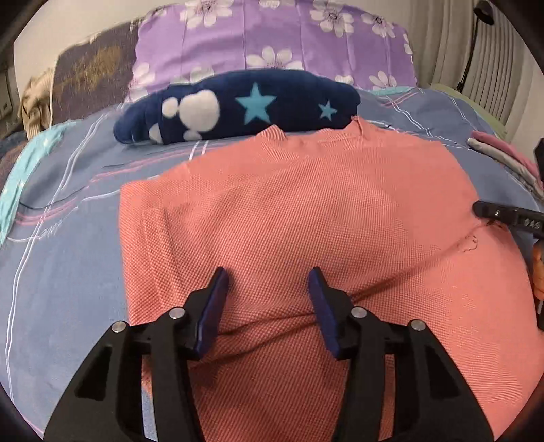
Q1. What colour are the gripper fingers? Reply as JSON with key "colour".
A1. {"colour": "black"}

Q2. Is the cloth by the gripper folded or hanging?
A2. Folded

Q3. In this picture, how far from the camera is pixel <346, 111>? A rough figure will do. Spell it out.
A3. ten inches

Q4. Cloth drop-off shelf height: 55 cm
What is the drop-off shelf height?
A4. The drop-off shelf height is 55 cm.

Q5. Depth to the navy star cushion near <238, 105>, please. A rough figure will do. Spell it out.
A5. ten inches

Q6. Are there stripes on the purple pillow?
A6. No, it has white flowers.

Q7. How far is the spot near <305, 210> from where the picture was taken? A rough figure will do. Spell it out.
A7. five inches

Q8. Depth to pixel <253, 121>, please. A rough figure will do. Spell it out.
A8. ten inches

